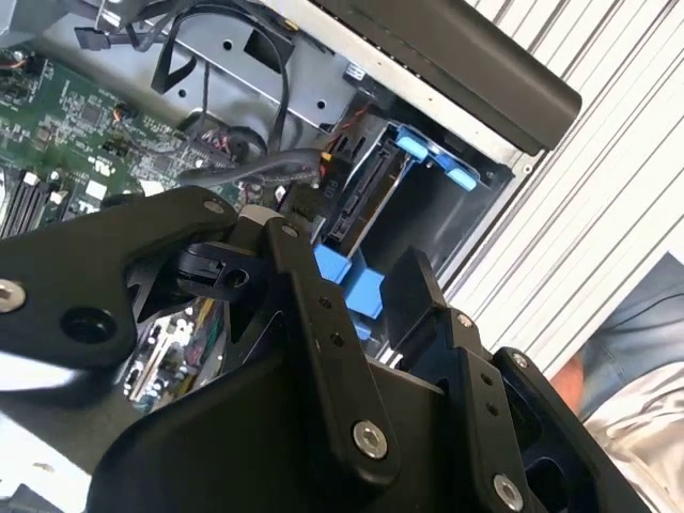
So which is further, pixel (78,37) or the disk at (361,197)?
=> Pixel (78,37), I'd say.
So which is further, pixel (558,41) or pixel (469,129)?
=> Pixel (558,41), I'd say.
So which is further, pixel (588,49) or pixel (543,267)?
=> Pixel (543,267), I'd say.
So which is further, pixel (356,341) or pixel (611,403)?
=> Pixel (611,403), I'd say.
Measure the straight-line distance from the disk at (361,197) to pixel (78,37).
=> Approximately 0.231 metres.
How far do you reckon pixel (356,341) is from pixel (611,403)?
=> Best guess: 0.787 metres.
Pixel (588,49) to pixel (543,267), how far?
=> Around 0.202 metres.
